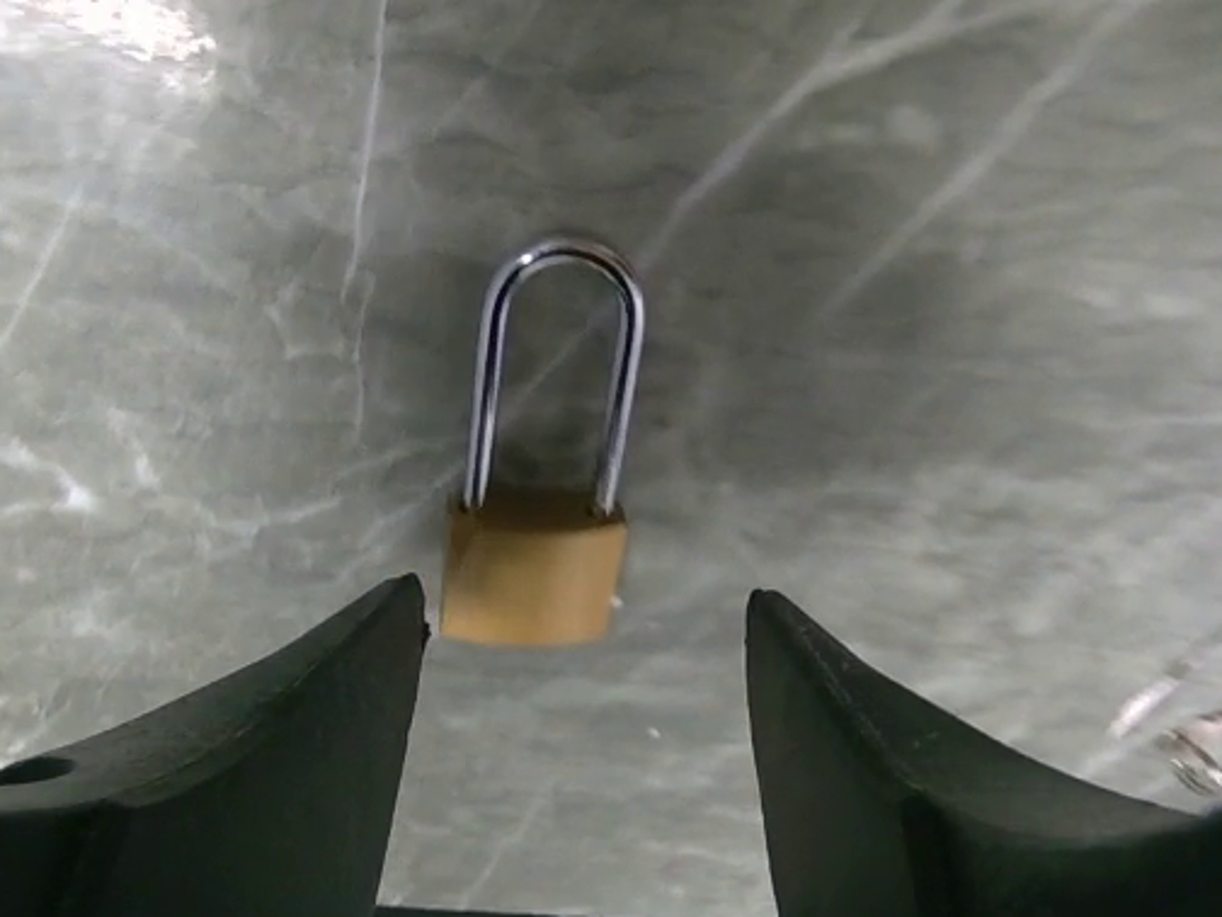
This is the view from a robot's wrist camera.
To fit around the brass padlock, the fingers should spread 2.6 centimeters.
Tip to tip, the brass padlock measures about 6.7 centimeters.
